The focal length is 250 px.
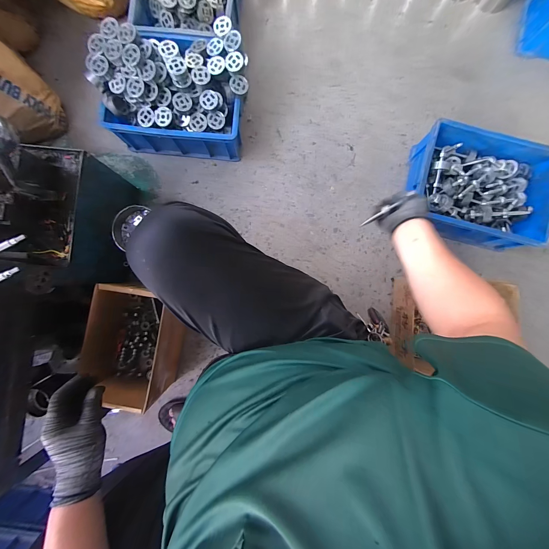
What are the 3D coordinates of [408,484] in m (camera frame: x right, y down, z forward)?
(0.081, 0.127, 0.152)

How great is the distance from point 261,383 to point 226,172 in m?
0.762

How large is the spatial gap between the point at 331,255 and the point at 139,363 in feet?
2.397

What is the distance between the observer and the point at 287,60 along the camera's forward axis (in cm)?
88.5

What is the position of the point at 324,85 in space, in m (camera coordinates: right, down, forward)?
(0.179, -0.674, 0.895)

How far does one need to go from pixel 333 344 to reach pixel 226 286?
0.192m

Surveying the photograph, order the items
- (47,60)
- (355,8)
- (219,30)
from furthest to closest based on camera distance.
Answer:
(355,8) → (47,60) → (219,30)

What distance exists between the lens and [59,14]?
0.939 meters

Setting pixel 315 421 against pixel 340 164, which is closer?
pixel 315 421

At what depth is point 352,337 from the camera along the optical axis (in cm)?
43.8

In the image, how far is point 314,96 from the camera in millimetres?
891

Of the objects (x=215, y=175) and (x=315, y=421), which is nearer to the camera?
(x=315, y=421)

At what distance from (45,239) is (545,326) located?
158.4cm

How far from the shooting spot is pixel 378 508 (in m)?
0.154

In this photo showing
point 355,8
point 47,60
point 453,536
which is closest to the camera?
point 453,536

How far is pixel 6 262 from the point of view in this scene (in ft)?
1.534

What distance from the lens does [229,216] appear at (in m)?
0.865

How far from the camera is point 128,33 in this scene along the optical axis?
25.92 inches

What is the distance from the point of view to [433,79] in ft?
3.030

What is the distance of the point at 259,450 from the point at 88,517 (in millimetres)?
340

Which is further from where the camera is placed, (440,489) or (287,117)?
(287,117)

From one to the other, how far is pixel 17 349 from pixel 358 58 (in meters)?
1.289

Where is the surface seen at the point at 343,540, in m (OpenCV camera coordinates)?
(0.042, 0.165, 0.155)
